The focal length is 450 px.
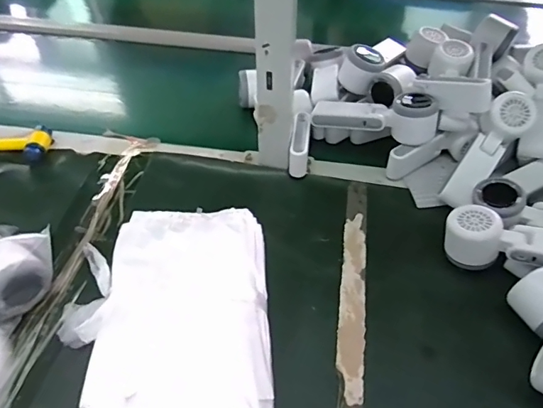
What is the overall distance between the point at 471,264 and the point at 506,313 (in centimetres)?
6.6

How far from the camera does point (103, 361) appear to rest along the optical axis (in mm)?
388

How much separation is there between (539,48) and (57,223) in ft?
2.219

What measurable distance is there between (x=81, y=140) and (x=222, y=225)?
29.6 cm

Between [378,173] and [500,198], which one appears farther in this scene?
[378,173]

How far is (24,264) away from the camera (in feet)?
1.444

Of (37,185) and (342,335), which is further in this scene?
(37,185)

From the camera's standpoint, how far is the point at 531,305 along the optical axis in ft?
1.427

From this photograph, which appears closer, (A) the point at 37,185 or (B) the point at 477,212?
(B) the point at 477,212

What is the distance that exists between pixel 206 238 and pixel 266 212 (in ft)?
0.344

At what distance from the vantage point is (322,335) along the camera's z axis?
1.483 feet

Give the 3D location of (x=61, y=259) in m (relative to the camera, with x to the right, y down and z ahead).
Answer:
(-0.236, 0.063, 0.515)

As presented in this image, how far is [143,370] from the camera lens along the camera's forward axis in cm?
38.5

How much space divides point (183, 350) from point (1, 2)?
4.289 feet

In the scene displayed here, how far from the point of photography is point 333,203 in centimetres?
57.1

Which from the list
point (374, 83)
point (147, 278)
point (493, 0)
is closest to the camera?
point (147, 278)

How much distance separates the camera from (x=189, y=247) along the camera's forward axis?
1.539 ft

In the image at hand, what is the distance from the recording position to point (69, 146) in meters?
0.650

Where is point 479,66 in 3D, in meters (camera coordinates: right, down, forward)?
(0.309, -0.204, 0.655)

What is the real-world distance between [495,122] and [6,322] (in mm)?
595

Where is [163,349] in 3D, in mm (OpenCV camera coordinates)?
(-93, 126, 395)

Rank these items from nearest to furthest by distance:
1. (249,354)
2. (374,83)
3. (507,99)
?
(249,354) < (507,99) < (374,83)

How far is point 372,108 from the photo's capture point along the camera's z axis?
23.78 inches
